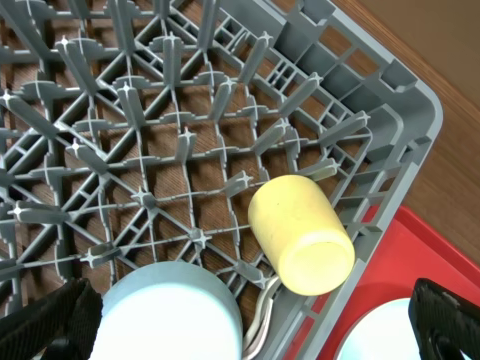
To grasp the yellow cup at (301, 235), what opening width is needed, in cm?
6.2
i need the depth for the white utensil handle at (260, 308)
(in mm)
278
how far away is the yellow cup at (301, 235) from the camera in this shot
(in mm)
223
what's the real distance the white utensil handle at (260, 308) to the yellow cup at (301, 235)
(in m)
0.094
